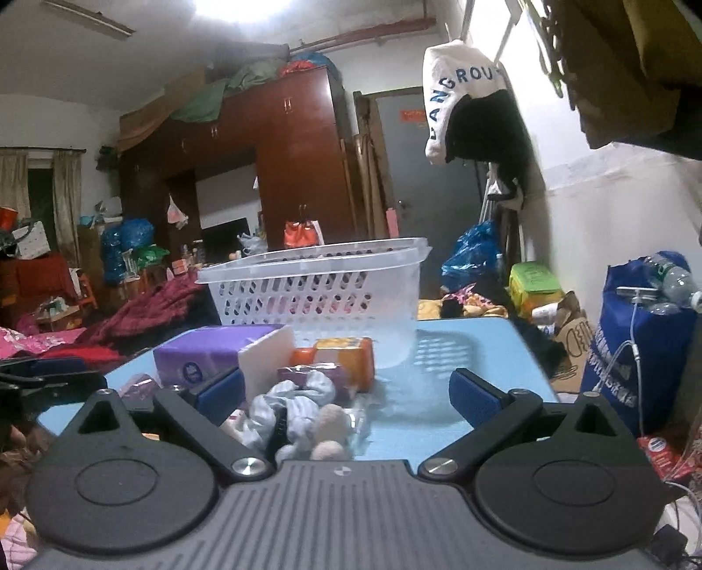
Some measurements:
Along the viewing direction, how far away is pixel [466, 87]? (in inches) Somewhere near 45.4 inches.
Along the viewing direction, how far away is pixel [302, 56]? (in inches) Somewhere near 96.2 inches.
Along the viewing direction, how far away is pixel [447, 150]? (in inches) Somewhere near 47.8 inches.
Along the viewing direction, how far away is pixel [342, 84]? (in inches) Somewhere near 107.9 inches.
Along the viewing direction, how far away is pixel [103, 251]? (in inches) Somewhere near 106.8 inches.
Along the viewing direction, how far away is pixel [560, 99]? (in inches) Somewhere near 29.3 inches.
